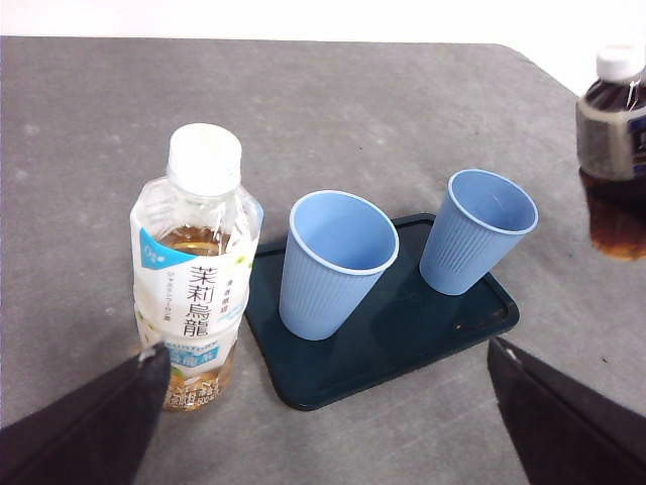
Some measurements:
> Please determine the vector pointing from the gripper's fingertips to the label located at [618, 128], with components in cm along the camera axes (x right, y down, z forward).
(17.9, -10.1, 16.5)
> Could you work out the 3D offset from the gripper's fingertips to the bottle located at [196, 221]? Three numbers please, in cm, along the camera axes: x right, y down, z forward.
(-6.2, -3.9, 8.7)
